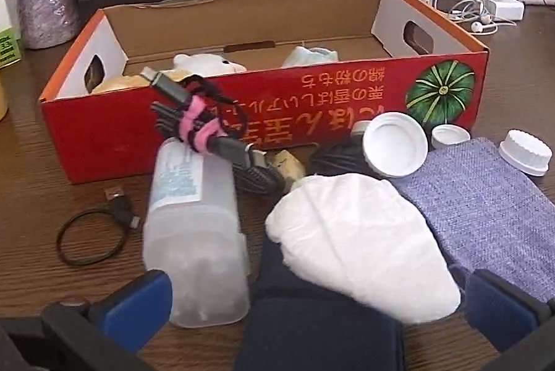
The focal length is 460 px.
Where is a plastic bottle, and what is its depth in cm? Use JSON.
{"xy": [193, 239], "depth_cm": 19.4}
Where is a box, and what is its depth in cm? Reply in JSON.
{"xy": [389, 38], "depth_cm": 50.2}
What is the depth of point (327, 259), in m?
0.193
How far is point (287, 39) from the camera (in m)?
0.525
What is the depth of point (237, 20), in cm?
49.7
